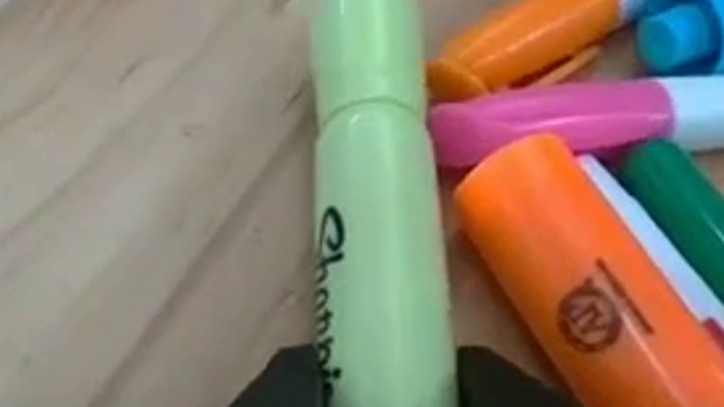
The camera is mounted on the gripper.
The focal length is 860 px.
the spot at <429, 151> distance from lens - 4.6 inches
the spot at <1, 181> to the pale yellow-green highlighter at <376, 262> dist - 2.3 inches
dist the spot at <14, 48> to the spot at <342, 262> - 2.7 inches
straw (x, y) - no straw in this image
